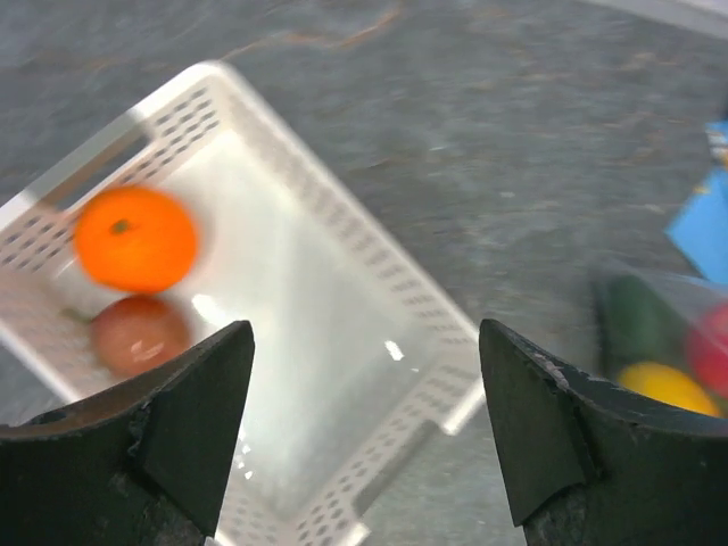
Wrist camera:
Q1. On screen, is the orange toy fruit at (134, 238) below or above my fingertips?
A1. Above.

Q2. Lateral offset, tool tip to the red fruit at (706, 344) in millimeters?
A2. Right by 259 millimetres.

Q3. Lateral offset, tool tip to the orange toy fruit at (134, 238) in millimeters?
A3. Left by 148 millimetres.

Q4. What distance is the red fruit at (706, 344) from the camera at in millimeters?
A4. 335 millimetres.

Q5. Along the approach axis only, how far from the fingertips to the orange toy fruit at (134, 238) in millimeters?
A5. 118 millimetres.

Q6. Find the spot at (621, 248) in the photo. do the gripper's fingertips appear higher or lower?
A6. Lower.

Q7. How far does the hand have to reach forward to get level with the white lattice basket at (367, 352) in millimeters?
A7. 107 millimetres.

